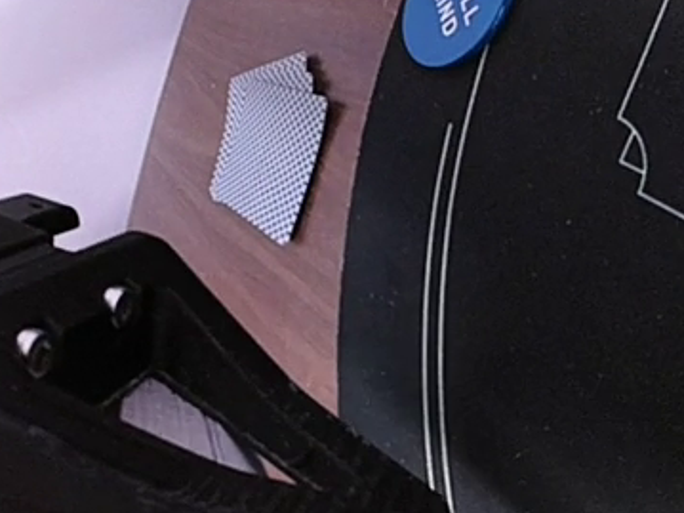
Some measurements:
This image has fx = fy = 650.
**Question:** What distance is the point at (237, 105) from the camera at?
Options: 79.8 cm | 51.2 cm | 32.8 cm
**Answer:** 32.8 cm

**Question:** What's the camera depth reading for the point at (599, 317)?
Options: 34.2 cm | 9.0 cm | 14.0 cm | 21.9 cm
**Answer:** 14.0 cm

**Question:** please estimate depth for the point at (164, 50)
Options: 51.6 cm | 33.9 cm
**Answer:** 51.6 cm

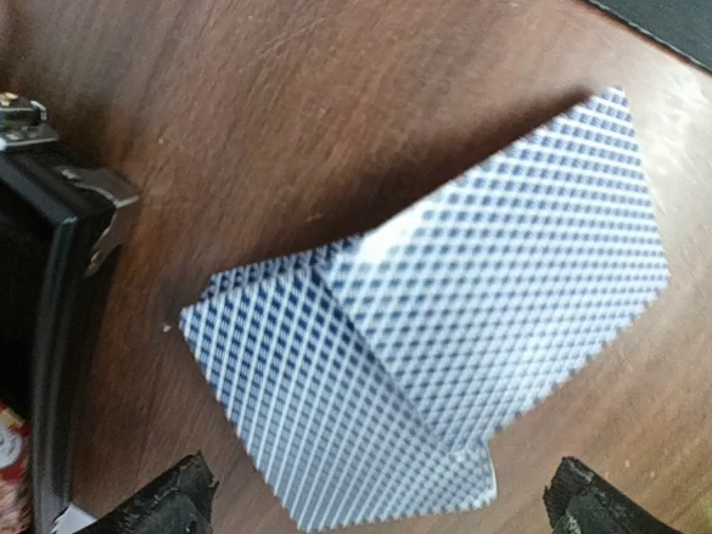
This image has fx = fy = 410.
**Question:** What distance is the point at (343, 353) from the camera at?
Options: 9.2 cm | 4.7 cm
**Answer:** 9.2 cm

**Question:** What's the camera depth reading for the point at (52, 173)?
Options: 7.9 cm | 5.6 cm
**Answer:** 7.9 cm

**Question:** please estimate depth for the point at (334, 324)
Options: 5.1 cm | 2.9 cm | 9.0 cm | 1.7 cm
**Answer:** 9.0 cm

